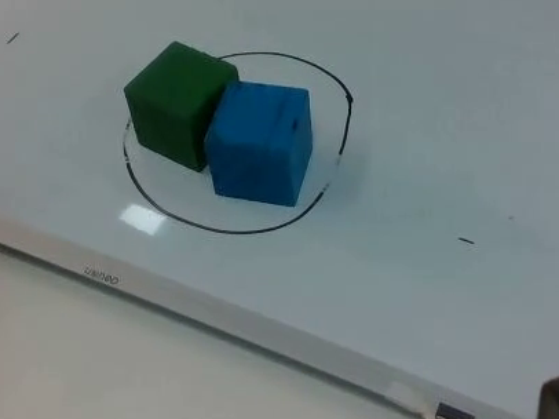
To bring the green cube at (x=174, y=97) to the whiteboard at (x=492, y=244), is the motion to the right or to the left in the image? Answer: right
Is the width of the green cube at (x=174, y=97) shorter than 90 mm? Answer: yes
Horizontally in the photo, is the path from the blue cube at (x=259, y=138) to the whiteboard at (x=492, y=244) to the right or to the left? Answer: right
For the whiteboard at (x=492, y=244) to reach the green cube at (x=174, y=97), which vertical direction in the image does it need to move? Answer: up
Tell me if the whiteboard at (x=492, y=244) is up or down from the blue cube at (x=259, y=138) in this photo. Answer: down
